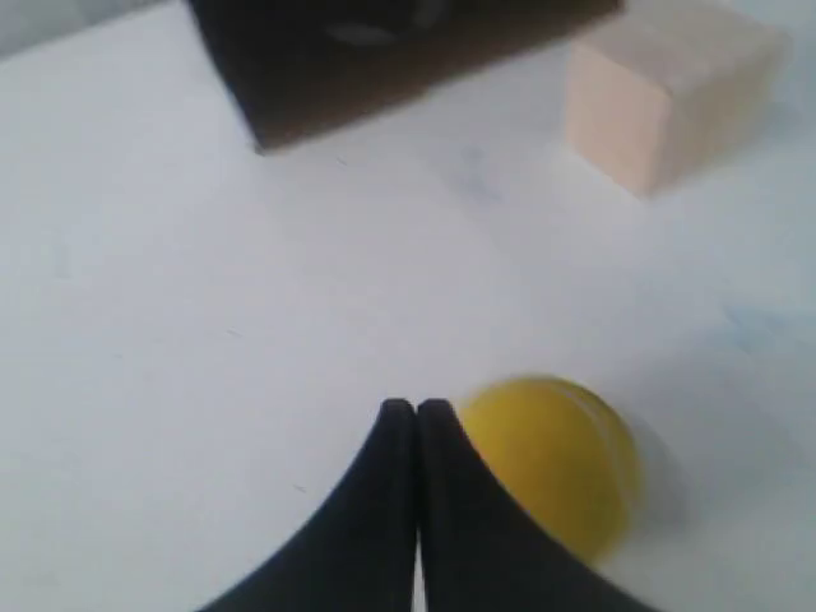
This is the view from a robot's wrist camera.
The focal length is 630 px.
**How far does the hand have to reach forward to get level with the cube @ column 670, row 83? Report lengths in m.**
0.15 m

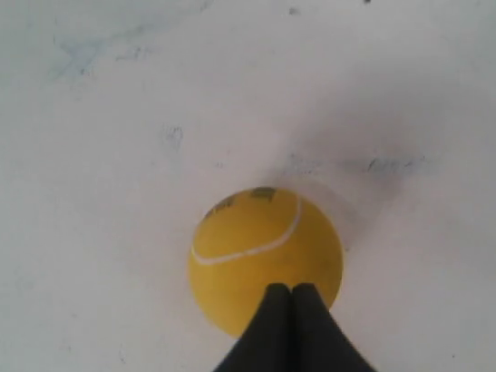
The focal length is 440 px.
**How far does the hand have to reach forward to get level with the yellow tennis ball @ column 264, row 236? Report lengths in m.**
0.04 m

